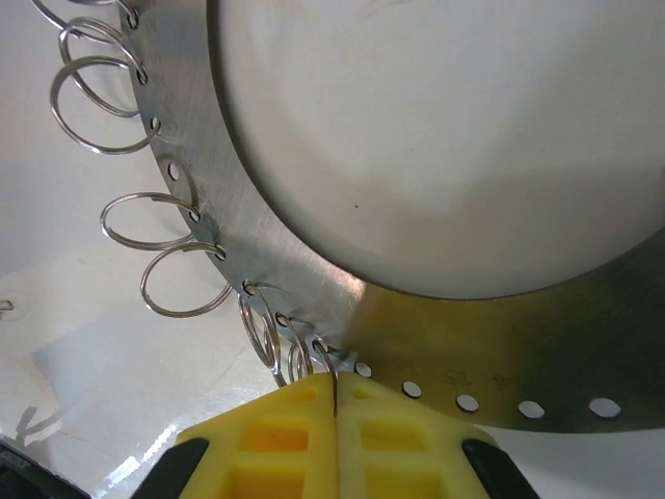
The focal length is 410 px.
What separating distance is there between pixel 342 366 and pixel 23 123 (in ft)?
0.431

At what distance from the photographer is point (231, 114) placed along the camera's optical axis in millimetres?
87

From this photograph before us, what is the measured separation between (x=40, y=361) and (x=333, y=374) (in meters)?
0.201

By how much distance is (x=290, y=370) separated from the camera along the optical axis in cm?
10.5

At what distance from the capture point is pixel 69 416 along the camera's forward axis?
8.91 inches

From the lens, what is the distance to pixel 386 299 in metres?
0.081

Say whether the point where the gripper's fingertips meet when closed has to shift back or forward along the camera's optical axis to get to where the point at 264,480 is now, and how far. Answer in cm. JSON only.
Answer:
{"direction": "back", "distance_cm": 3.5}

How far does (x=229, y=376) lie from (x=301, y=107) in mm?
87

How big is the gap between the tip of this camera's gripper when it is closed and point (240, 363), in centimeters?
3.9

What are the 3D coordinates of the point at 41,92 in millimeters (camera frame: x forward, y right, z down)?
(122, -88, -48)

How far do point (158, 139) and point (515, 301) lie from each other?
8.5 centimetres

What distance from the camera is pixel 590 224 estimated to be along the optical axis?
0.061 m

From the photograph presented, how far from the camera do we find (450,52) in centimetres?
6.3

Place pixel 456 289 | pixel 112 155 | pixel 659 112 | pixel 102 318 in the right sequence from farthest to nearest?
pixel 102 318
pixel 112 155
pixel 456 289
pixel 659 112

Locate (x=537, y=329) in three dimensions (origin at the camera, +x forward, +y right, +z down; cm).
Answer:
(6.7, 3.4, 1.3)

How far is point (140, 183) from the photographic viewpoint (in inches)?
4.49

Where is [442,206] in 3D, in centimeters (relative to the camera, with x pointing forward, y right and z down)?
(7.2, 2.0, -0.8)

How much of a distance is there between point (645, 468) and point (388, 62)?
0.082 metres

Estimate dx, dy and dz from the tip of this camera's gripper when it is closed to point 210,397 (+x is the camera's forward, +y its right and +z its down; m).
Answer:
(0.044, -0.042, 0.017)

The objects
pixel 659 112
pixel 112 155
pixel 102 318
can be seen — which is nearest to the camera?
pixel 659 112

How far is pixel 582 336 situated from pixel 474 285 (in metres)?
0.019

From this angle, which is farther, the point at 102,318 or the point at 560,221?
the point at 102,318

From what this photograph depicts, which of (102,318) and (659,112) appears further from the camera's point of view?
(102,318)

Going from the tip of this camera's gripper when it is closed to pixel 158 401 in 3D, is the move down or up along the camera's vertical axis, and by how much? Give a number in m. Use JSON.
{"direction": "down", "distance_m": 0.026}

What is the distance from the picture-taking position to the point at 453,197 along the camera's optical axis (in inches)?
2.78

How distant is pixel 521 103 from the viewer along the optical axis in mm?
60

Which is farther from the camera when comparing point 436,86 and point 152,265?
point 152,265
